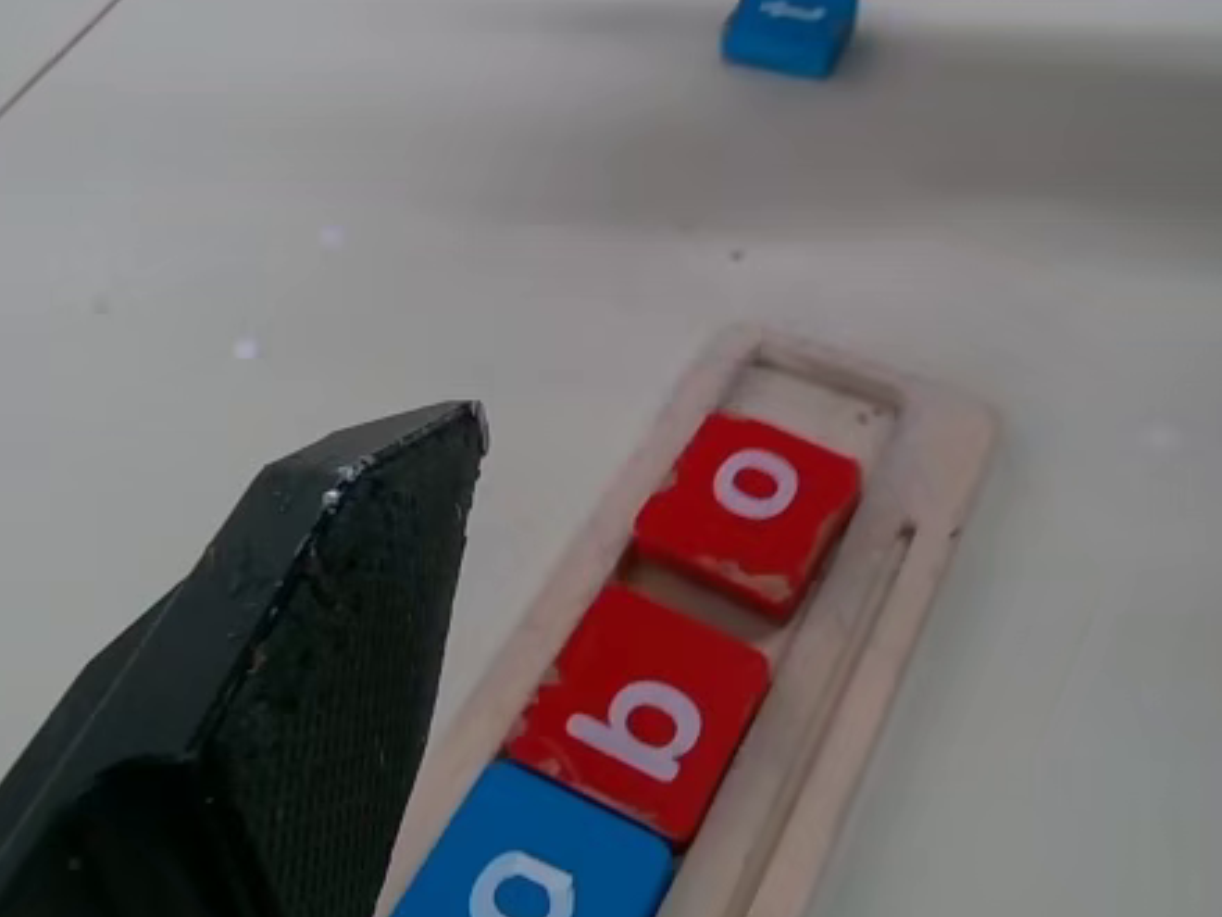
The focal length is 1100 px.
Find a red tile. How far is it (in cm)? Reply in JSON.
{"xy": [640, 712], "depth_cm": 16.4}
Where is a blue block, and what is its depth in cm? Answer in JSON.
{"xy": [523, 915], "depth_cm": 14.5}
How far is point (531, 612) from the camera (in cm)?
18.3
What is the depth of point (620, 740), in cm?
16.1
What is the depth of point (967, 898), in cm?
15.6
